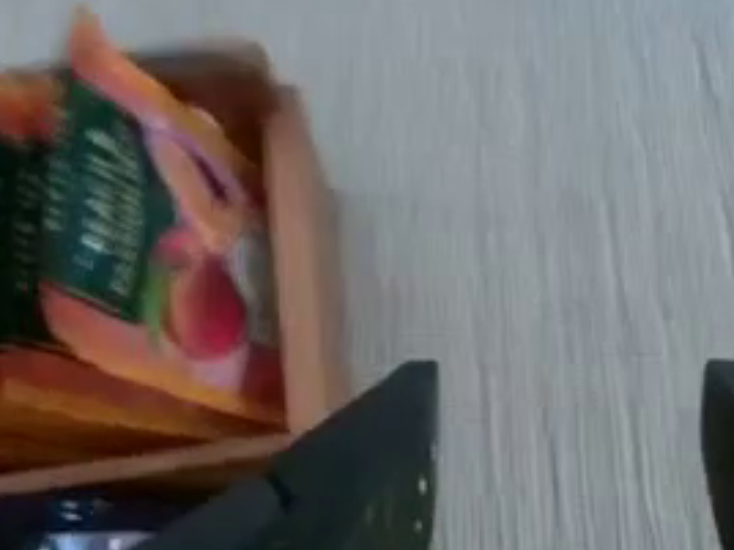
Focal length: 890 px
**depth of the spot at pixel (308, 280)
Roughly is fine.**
Approximately 0.18 m.

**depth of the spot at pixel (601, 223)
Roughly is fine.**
Approximately 0.24 m.

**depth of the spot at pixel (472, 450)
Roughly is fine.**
Approximately 0.22 m.

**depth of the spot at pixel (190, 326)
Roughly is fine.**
Approximately 0.17 m.

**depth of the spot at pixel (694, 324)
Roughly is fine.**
Approximately 0.22 m.

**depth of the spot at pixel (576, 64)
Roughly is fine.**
Approximately 0.26 m.

